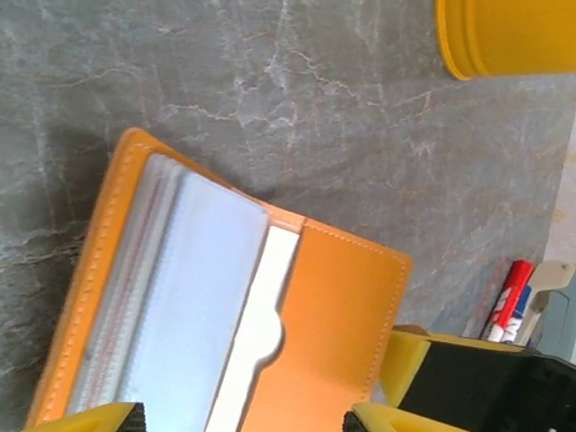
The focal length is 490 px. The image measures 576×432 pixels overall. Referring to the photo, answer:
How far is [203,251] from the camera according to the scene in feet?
0.49

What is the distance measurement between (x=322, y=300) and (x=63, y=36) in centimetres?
13.4

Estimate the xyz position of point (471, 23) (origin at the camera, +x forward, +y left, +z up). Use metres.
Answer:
(0.283, -0.099, 0.104)

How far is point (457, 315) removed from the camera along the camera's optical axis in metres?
0.40

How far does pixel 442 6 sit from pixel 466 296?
0.23 metres

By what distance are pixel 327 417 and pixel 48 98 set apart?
167 millimetres

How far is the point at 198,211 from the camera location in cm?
14.4

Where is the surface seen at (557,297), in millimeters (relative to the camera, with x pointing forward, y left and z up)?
(525, -274, -84)

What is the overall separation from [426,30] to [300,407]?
8.43 inches

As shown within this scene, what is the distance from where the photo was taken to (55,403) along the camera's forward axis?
0.421 feet

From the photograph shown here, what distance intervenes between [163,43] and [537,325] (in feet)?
1.59

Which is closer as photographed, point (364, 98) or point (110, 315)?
point (110, 315)

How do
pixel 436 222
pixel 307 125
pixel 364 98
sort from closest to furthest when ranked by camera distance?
1. pixel 307 125
2. pixel 364 98
3. pixel 436 222

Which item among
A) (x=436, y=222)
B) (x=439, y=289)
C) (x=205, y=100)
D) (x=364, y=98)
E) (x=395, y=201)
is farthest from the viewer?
(x=439, y=289)

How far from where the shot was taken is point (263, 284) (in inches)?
7.59

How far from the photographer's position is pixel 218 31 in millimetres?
172

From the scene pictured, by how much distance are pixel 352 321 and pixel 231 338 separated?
0.06 m

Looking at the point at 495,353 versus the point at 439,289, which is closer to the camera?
the point at 495,353

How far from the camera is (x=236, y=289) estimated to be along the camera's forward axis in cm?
17.3

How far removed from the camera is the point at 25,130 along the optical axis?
0.414ft

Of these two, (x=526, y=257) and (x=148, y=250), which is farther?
(x=526, y=257)

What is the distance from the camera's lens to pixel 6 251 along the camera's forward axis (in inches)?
4.96

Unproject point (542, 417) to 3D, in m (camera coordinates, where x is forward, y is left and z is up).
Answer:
(0.191, -0.096, -0.077)
